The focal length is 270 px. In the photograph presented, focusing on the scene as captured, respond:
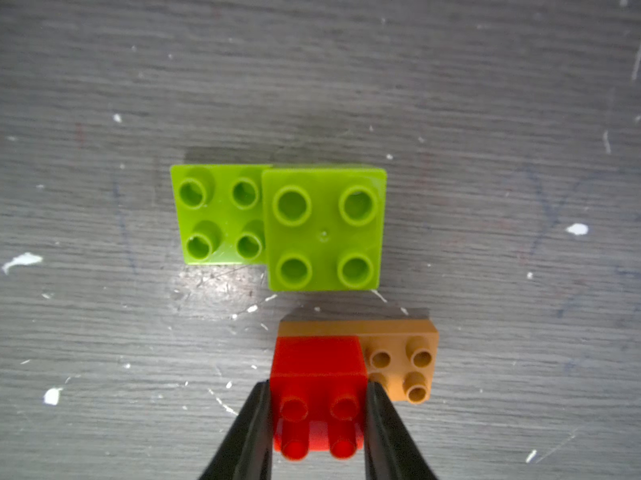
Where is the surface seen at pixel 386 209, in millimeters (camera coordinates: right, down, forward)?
(23, -10, 95)

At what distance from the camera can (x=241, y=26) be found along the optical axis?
8.0 cm

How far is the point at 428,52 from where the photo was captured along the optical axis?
0.266ft

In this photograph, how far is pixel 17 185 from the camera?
9.5 centimetres

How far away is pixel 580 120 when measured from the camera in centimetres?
8.6

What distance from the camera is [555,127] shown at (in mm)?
87

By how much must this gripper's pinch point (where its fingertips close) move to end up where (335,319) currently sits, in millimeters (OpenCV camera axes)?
(3, -21, 13)

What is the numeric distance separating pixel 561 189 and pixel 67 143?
6.61 inches

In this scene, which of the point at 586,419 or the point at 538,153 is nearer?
the point at 538,153

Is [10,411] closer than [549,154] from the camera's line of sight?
No

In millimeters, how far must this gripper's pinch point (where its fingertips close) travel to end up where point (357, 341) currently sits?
20

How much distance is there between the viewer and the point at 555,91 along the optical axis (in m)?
0.084

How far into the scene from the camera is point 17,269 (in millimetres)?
104

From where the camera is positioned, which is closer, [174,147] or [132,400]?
[174,147]

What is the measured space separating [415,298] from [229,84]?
0.314ft

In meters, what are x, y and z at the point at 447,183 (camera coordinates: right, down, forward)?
(0.044, -0.018, 0.092)

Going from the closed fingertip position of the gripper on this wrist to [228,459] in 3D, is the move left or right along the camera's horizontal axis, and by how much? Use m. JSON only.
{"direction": "left", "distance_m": 0.024}

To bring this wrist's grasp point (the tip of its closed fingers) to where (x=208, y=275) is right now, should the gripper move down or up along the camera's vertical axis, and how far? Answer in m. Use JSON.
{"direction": "up", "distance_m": 0.039}

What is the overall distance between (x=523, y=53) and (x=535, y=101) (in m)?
0.014

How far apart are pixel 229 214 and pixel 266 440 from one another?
0.191 feet

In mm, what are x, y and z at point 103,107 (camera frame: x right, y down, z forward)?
(-69, -39, 87)

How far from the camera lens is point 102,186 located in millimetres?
94

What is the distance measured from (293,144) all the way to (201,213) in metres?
0.035

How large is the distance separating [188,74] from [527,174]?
0.115 meters

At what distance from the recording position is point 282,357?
0.293 feet
